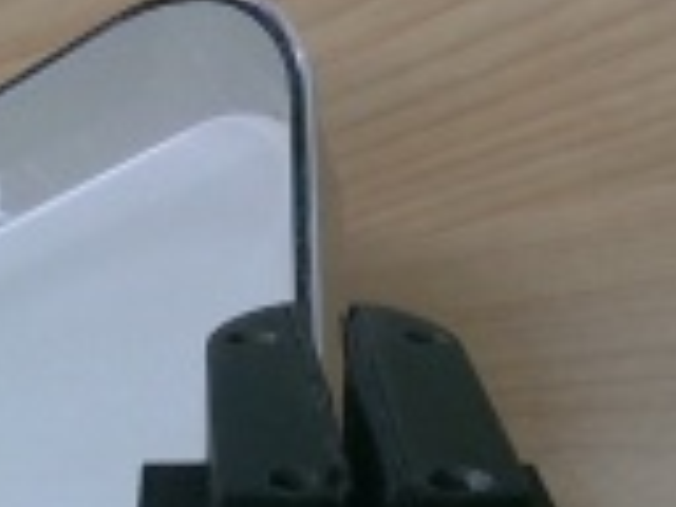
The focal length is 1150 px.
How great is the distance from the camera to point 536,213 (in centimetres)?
17.0

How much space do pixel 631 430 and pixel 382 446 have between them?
77 millimetres

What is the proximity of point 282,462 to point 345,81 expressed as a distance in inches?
5.15

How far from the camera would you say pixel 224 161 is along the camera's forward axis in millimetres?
169

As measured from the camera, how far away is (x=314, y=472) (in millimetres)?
75

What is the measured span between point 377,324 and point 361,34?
0.114m

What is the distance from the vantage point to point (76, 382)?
16.8cm

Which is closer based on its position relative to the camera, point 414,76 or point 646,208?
point 646,208

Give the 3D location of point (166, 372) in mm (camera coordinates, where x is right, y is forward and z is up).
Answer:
(-24, 160, -17)

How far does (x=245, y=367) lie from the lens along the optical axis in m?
0.087

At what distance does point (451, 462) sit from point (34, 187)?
125 millimetres

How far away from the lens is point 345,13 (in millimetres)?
208

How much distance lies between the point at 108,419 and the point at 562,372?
0.208ft

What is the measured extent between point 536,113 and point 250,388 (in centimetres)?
10.6

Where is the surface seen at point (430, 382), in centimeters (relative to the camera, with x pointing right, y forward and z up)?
(0.7, 8.8, -1.0)

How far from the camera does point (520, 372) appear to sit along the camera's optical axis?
157 mm

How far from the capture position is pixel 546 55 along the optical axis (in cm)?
18.3

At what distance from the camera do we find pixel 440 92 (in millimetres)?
189

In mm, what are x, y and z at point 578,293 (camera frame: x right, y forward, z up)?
(32, 160, -6)
